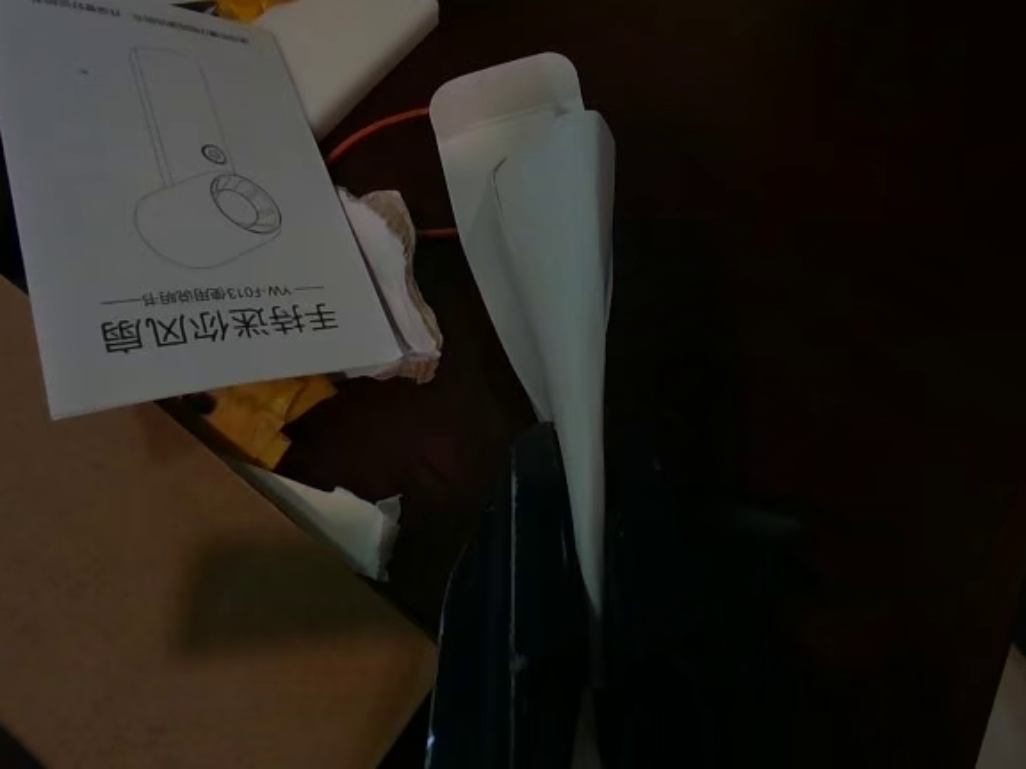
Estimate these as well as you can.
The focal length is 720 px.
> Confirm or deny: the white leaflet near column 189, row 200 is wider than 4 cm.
yes
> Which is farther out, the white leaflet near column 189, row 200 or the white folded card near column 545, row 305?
white leaflet
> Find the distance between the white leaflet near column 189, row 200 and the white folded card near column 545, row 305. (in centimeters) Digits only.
7
